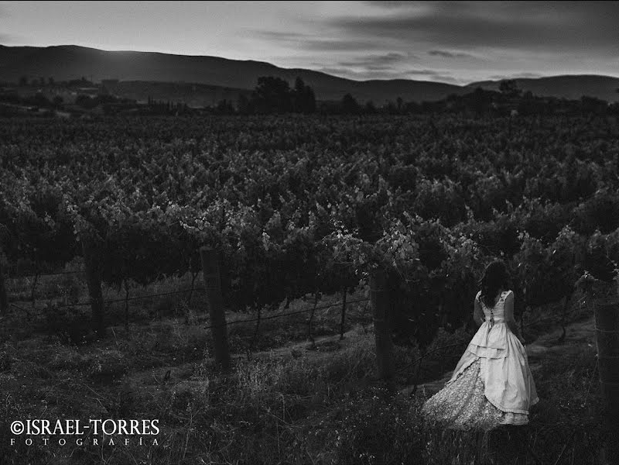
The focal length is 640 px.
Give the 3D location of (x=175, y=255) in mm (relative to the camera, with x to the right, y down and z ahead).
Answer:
(-2249, 382, 10776)

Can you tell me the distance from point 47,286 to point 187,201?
314cm

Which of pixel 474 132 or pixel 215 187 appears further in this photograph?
pixel 474 132

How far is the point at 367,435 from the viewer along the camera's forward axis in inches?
205

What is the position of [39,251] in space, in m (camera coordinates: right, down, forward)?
(-4.93, 0.35, 11.72)

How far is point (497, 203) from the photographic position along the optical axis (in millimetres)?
15315

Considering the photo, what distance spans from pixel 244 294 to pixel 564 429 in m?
5.16

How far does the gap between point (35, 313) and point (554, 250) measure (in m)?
7.93

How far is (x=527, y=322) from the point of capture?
10.6m

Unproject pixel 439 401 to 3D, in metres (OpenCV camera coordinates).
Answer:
(1.14, 1.47, 5.61)

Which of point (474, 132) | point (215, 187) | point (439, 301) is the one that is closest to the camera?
point (439, 301)

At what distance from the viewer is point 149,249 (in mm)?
10542

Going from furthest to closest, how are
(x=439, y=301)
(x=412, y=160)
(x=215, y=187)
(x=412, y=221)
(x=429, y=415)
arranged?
1. (x=412, y=160)
2. (x=215, y=187)
3. (x=412, y=221)
4. (x=439, y=301)
5. (x=429, y=415)

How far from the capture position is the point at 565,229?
930cm

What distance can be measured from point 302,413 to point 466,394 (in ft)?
5.22

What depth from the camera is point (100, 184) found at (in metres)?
14.1

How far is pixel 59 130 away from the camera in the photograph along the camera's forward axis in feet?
182

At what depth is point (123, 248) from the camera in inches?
407

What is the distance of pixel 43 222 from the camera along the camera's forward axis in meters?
11.6

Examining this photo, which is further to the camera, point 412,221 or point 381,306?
point 412,221

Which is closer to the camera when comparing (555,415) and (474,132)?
(555,415)

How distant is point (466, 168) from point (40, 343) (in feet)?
43.8

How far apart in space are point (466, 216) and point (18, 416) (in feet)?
35.7
